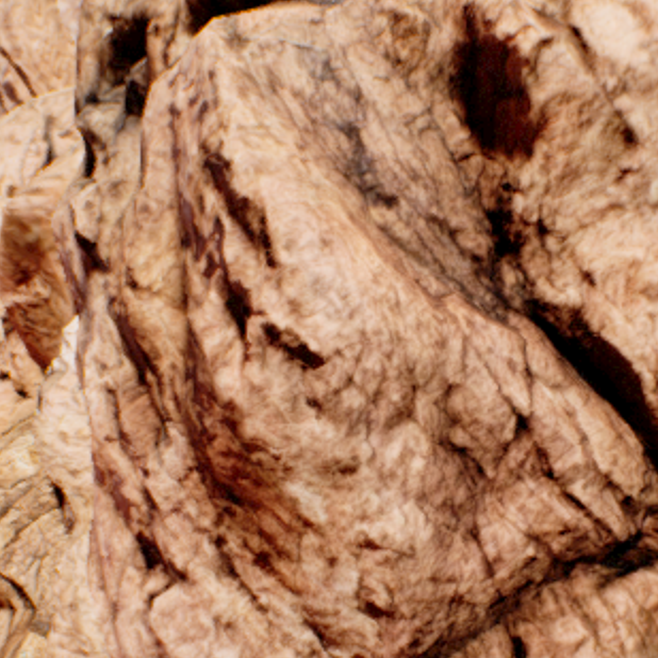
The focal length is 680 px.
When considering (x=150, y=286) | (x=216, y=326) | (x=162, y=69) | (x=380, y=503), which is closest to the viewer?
(x=380, y=503)

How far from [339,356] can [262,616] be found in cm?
282

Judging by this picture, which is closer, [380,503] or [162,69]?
[380,503]

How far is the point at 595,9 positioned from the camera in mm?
5493

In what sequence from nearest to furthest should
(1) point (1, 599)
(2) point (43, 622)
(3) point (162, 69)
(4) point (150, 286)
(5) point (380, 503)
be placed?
1. (5) point (380, 503)
2. (4) point (150, 286)
3. (3) point (162, 69)
4. (2) point (43, 622)
5. (1) point (1, 599)

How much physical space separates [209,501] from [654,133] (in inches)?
193

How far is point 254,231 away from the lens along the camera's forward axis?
5.47 metres

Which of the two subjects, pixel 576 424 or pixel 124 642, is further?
pixel 124 642

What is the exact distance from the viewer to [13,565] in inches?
447

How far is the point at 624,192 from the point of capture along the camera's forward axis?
5.54 m

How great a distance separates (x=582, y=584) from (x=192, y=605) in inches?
146

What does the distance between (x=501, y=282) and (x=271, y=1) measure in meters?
3.70

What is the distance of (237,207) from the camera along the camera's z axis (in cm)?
561

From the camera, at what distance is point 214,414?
5.78 m

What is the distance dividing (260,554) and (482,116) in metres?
4.33

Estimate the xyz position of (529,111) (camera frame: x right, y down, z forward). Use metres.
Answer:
(1.63, -1.70, 5.61)

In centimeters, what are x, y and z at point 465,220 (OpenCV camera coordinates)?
(123, -92, 608)

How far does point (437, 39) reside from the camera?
246 inches

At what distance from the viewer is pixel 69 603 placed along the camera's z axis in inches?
378

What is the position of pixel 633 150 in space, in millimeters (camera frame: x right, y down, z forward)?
(2475, -1423, 5482)

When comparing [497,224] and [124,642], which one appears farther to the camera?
[124,642]

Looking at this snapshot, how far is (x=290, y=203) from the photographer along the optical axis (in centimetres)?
533

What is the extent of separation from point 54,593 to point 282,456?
621 centimetres
